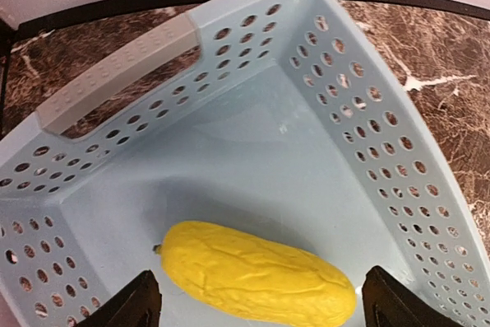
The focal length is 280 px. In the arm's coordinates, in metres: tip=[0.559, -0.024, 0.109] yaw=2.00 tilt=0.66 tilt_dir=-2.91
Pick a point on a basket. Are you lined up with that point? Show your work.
Basket: at (289, 139)
Going straight down, the gripper lands at: (249, 263)
Error right in the picture ≈ 0.032 m
Error up in the picture ≈ 0.073 m
Picture right, in the arm's axes = (cos(yaw), sin(yaw)) = (cos(2.00), sin(2.00)) = (-0.416, 0.909)
Picture up, in the arm's axes = (-sin(yaw), cos(yaw)) = (-0.909, -0.416)
Move = error right × picture right + error up × picture up = 0.032 × (-0.416, 0.909) + 0.073 × (-0.909, -0.416) = (-0.080, -0.001) m
New position = tip + move = (0.559, -0.024) + (-0.080, -0.001) = (0.479, -0.025) m
Length of the move = √((-0.080)² + (-0.001)²) = 0.080 m
Lined up (within 0.02 m)? 0.080 ≥ 0.02, so no
